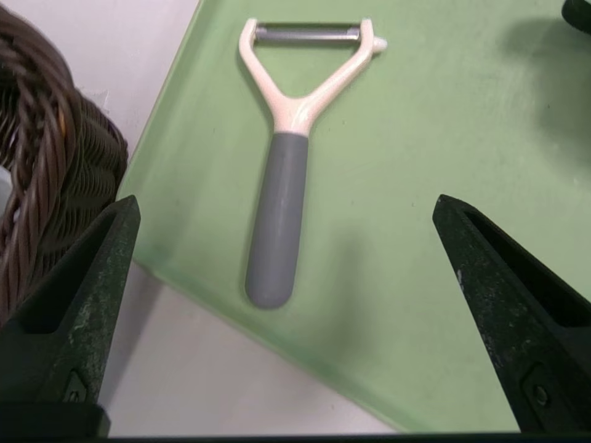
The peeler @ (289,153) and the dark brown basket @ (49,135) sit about 0.103m from each other.
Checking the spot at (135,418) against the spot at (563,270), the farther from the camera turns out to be the spot at (135,418).
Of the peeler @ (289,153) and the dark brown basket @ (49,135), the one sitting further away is the peeler.
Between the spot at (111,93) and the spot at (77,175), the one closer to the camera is the spot at (77,175).
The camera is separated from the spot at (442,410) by 0.193m.
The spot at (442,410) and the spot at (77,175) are 0.191m apart.
